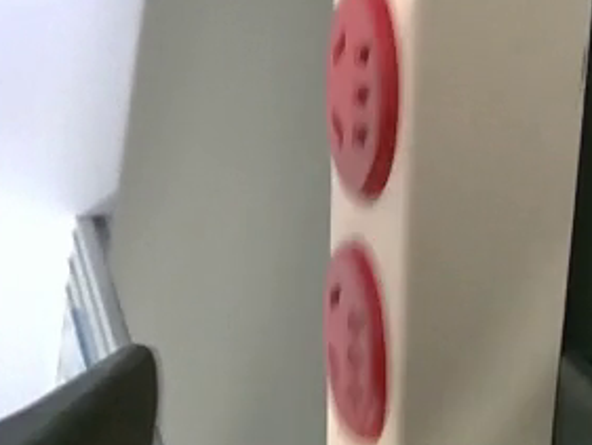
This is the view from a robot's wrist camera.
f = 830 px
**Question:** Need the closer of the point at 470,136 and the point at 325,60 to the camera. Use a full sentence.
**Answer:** The nearer to the camera, of the point at 470,136 and the point at 325,60, is the point at 470,136.

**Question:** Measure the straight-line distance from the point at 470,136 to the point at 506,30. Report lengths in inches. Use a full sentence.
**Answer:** The vector from the point at 470,136 to the point at 506,30 has a length of 0.6 inches.

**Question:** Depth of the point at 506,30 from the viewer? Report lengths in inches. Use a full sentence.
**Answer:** The distance between the lens and the point at 506,30 is 4.6 inches.

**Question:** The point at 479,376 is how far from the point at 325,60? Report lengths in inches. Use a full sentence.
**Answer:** The 3D distance between the point at 325,60 and the point at 479,376 comes to 4.5 inches.

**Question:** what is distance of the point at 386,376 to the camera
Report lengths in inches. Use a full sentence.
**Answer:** The estimated depth of the point at 386,376 from the camera is 5.2 inches.

